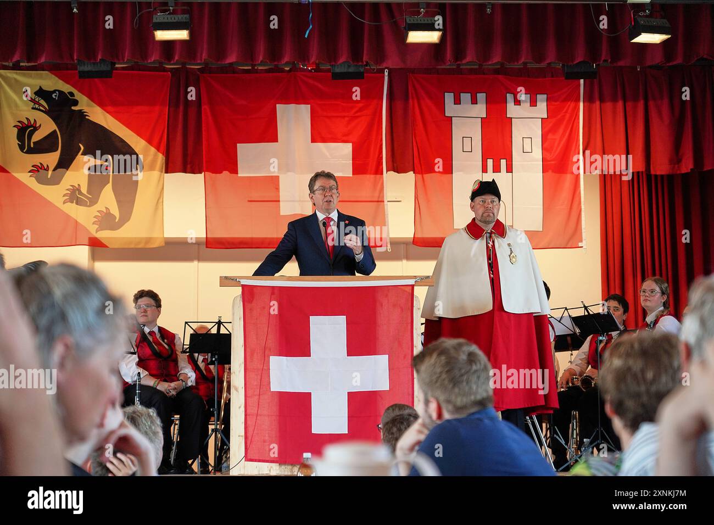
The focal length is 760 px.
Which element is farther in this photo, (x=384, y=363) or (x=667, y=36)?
(x=667, y=36)

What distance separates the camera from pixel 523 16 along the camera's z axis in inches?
222

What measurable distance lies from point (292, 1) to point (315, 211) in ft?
6.28

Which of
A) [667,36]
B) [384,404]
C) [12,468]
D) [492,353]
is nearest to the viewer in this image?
[12,468]

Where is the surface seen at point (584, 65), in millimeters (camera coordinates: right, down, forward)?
(1772, -1532, 5926)

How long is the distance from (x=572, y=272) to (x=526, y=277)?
4195 mm

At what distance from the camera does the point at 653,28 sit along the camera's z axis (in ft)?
17.3

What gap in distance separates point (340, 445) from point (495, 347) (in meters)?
2.85

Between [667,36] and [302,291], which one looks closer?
[302,291]

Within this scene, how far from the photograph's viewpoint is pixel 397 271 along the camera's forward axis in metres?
7.98

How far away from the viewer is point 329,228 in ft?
13.8

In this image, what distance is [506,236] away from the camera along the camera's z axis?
167 inches

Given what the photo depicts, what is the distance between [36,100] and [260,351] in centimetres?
356

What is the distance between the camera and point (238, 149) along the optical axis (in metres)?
6.00

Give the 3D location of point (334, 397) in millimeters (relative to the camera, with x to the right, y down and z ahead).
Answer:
(-100, 597, 3355)

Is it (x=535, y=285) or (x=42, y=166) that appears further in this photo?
(x=42, y=166)

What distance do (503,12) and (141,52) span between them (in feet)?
8.86

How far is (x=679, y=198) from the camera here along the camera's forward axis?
7.71 metres

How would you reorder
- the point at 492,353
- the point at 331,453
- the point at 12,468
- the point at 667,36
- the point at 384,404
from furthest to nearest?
the point at 667,36
the point at 492,353
the point at 384,404
the point at 331,453
the point at 12,468

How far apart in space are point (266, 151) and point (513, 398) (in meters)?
2.98

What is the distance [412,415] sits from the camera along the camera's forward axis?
2133 millimetres

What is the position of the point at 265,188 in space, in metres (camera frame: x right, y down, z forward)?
(-0.72, -0.59, 6.02)

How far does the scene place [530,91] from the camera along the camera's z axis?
20.0 feet
